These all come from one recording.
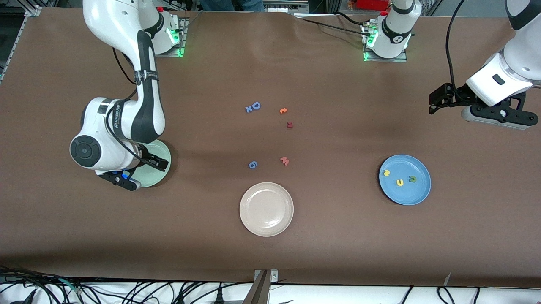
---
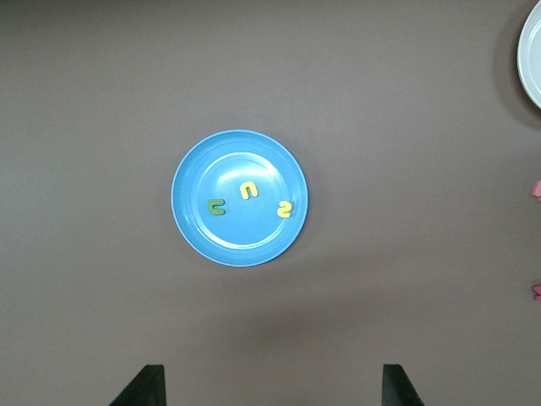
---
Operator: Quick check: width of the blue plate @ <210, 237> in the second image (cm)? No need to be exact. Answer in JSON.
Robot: {"value_cm": 20}
